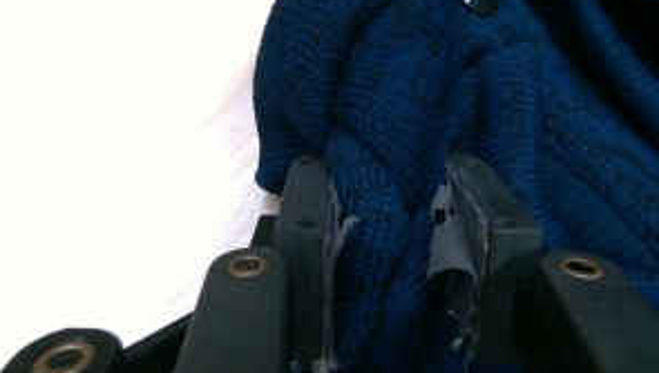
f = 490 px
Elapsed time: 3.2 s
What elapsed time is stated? The stated elapsed time is 3.2 seconds.
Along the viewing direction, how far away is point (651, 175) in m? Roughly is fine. 0.10 metres
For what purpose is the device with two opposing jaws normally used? It is normally used to grasp and hold objects.
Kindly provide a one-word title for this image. Grasping
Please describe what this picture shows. The picture shows a dark two-fingered gripper positioned around a fold of blue knitted fabric, with a bright, pale surface to the left.
